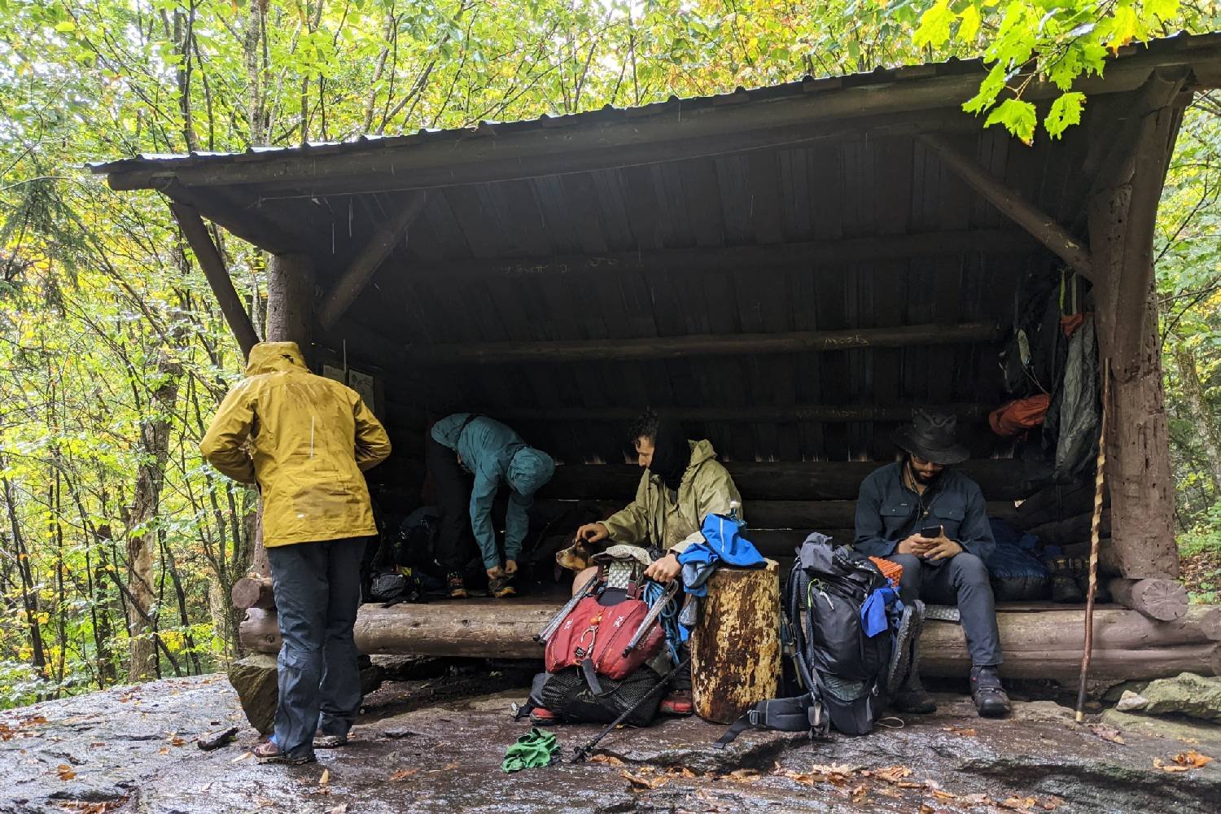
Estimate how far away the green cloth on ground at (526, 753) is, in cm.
352.0
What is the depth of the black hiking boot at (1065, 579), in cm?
479.1
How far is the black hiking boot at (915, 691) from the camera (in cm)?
396.3
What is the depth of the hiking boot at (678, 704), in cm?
400.8
